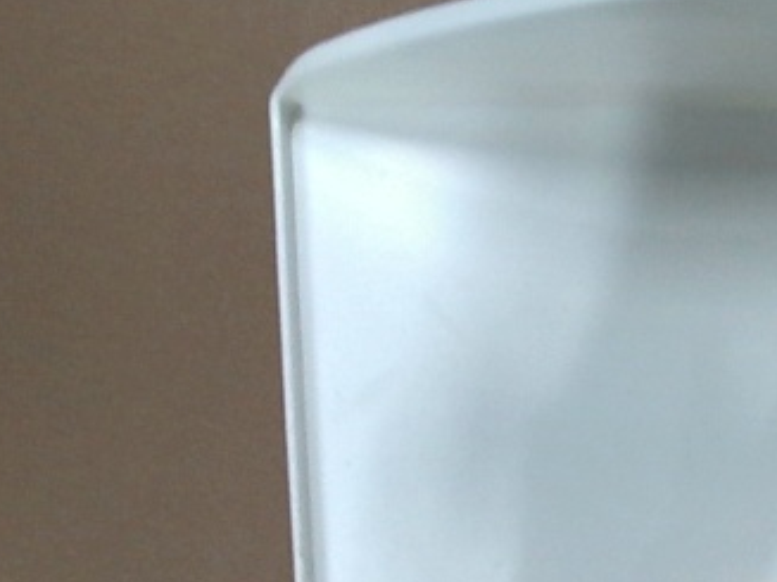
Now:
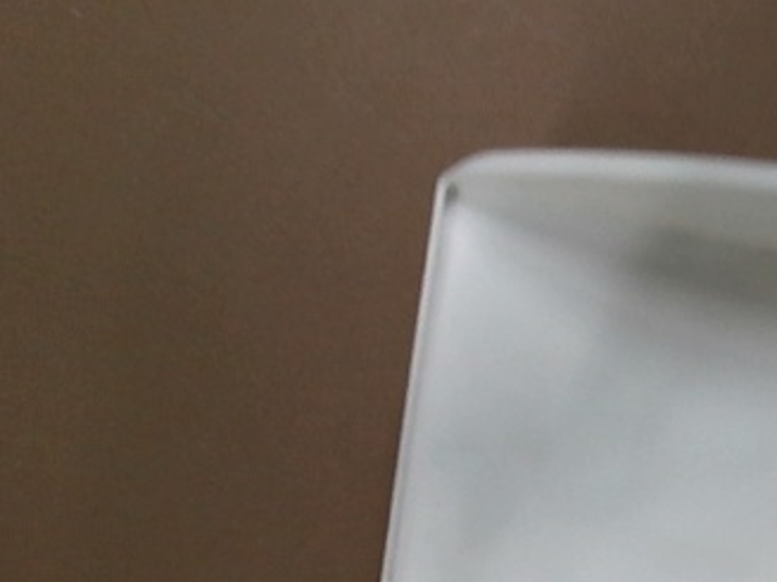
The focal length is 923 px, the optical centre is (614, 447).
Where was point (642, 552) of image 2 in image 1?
[594, 479]
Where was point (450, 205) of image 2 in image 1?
[294, 128]
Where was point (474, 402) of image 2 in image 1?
[367, 343]
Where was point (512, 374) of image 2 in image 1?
[404, 304]
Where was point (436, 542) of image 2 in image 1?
[357, 506]
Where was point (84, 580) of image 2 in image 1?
out of view
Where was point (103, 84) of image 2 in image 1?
out of view
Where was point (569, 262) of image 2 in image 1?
[442, 166]
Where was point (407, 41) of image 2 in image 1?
out of view
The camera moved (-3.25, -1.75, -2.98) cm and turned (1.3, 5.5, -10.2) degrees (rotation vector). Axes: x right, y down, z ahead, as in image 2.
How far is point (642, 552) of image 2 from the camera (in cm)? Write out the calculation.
In image 1: (594, 479)
Lens distortion: small
With the camera's turn undone = (594, 479) rotated by (-1.3, -5.5, 10.2) degrees = (498, 488)
Shift in x = 498 - 642 = -144 px
Pixels from centre = 498 - 614 = -116 px
Depth = (focal length * move right - pixels from centre * move ahead) / shift = (923 * (-3.25) - (-116) * (-2.98)) / (-144) = (-2999.75 - 345.68) / (-144) = -3345.43 / (-144) = 23.2 cm
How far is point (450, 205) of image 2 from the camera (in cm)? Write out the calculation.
In image 1: (294, 128)
Lens distortion: small
With the camera's turn undone = (294, 128) rotated by (-1.3, -5.5, 10.2) degrees = (257, 79)
Shift in x = 257 - 450 = -193 px
Pixels from centre = 257 - 614 = -357 px
Depth = (focal length * move right - pixels from centre * move ahead) / shift = (923 * (-3.25) - (-357) * (-2.98)) / (-193) = (-2999.75 - 1063.86) / (-193) = -4063.61 / (-193) = 21.1 cm
